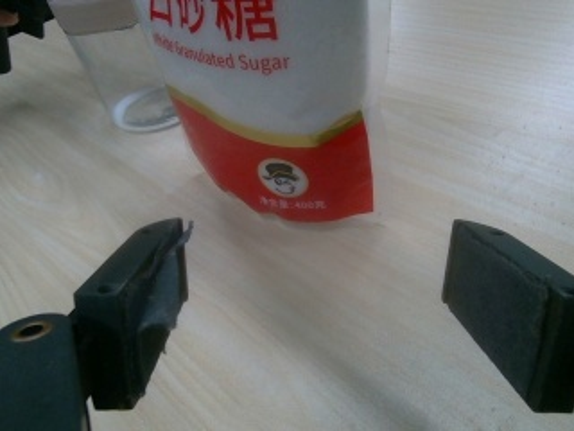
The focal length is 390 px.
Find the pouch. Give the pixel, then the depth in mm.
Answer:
[277, 108], 140 mm

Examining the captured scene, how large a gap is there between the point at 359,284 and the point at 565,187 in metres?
0.115

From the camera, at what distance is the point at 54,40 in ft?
1.540

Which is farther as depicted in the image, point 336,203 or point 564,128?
point 564,128

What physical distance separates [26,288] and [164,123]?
0.482 feet

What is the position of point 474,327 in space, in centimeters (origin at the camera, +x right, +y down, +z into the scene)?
(4.3, 2.6, 9.1)

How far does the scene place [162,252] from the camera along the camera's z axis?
0.275 ft

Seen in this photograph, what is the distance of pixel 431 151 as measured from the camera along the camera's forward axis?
0.731 feet

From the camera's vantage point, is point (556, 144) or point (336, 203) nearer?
point (336, 203)

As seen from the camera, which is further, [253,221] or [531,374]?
[253,221]

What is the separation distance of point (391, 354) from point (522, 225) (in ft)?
0.294

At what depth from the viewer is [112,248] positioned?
0.206 metres

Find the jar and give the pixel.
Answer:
(122,72)

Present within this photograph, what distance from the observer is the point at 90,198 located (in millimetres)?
239

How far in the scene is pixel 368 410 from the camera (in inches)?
5.32

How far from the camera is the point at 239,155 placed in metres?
0.169

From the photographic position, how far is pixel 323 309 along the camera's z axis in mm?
164

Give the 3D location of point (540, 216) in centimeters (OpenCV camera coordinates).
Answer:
(11.7, 0.0, 18.2)

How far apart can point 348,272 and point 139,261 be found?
0.116 meters
